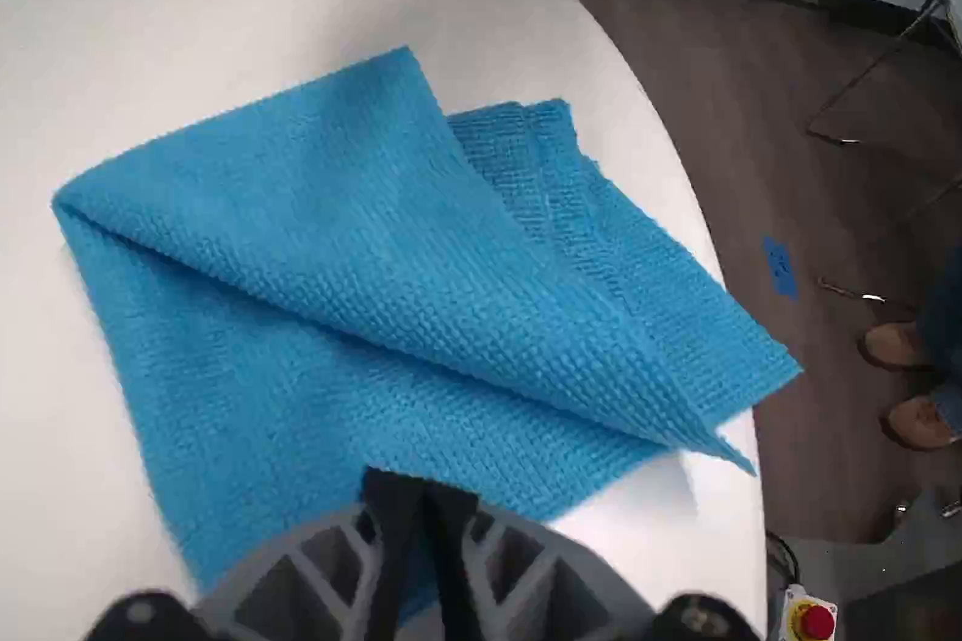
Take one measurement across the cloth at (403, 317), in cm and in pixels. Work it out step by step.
True span: about 14.2 cm
Edges: (130, 413), (659, 228)
Span in pixels = sqrt((659 - 130)^2 + (413 - 228)^2) = 560 px
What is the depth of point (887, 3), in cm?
164.9
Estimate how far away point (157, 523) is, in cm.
11.8
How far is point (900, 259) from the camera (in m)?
1.169
